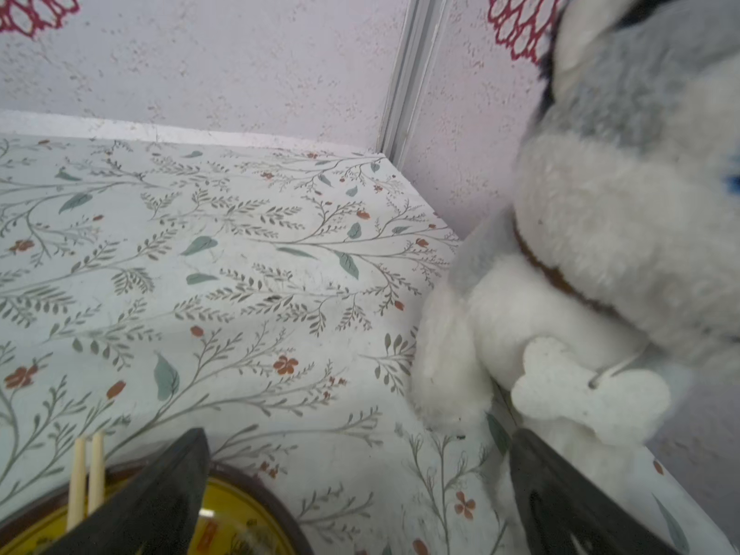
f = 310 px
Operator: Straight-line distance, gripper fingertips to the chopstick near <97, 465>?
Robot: approx. 13.2cm
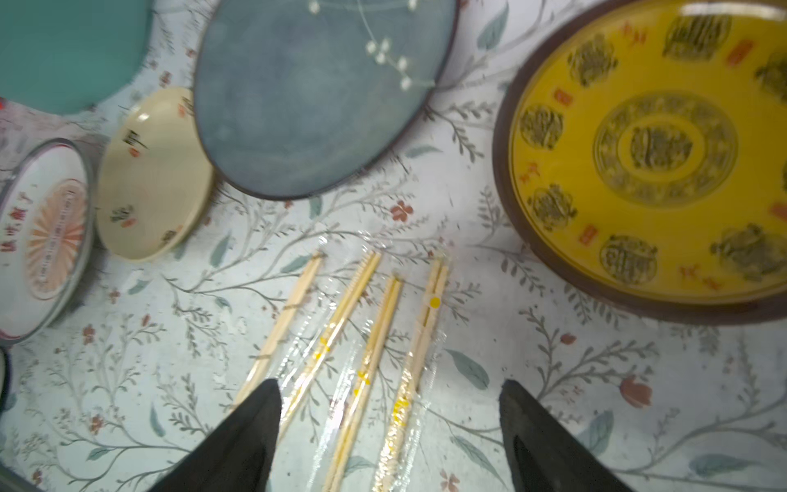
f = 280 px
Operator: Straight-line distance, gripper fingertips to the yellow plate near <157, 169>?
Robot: approx. 30.7cm
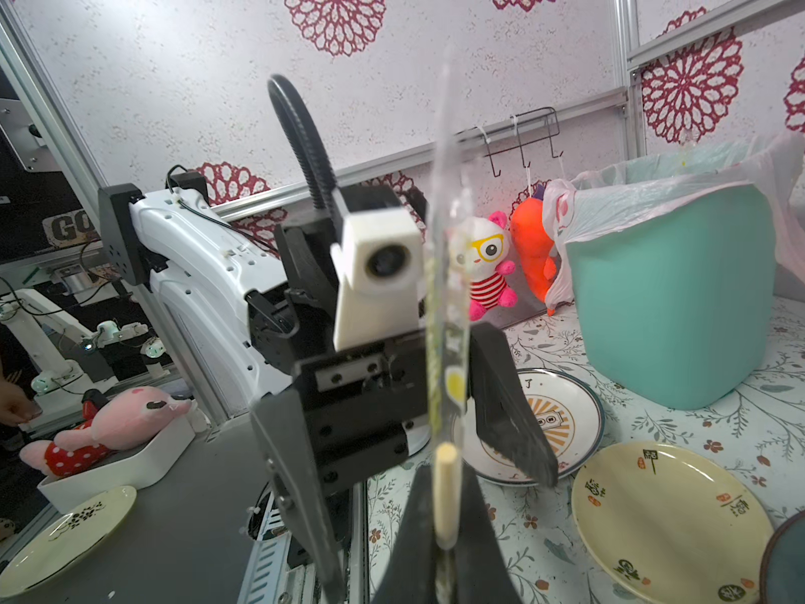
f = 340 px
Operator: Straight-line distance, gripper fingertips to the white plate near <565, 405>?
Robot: approx. 41.5cm
